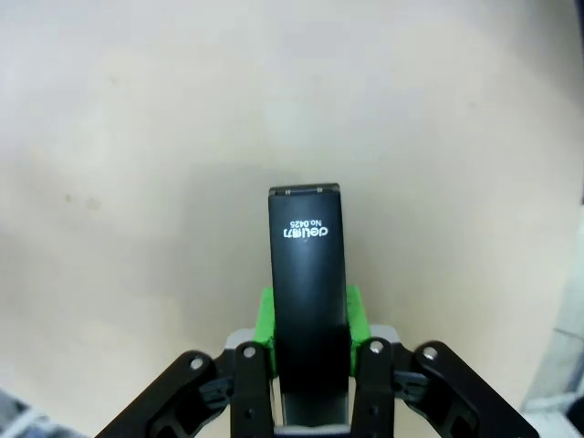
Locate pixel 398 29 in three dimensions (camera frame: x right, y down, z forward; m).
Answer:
(0.059, -0.109, 0.156)

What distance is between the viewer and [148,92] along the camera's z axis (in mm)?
174

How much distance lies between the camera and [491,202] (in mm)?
167

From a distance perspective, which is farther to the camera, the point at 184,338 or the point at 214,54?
the point at 184,338

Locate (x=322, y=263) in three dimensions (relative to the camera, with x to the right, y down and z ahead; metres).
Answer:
(0.011, 0.013, 0.118)

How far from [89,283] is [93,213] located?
50 millimetres

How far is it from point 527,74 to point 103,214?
0.919 ft

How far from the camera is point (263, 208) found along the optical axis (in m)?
0.179

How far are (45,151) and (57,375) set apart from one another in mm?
190

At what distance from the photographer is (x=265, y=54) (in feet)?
0.541

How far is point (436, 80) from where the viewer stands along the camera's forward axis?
0.159 m

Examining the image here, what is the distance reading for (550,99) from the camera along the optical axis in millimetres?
152

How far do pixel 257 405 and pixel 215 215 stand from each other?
0.391 feet

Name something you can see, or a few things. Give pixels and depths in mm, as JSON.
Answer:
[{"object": "black stapler", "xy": [307, 265], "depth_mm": 118}]

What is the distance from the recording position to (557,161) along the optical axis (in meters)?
0.158

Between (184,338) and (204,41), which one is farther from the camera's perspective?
(184,338)

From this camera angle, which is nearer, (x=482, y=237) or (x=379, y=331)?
(x=379, y=331)

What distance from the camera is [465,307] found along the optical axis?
178 mm
